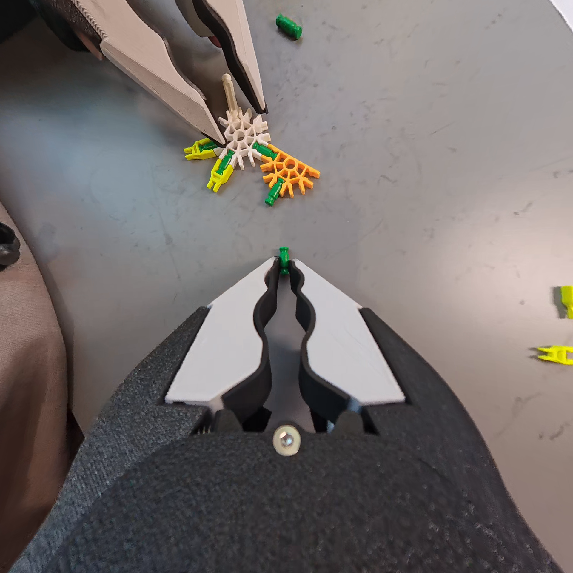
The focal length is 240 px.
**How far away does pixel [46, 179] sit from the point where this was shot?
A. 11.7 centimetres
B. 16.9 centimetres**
B

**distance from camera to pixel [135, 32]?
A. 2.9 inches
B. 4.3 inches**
B

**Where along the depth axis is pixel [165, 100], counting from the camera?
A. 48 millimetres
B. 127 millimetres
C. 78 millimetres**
B

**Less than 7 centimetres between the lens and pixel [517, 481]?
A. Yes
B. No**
B

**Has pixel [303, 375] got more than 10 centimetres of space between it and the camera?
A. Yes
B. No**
B

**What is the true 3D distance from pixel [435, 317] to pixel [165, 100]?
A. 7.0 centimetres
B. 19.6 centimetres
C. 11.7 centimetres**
B

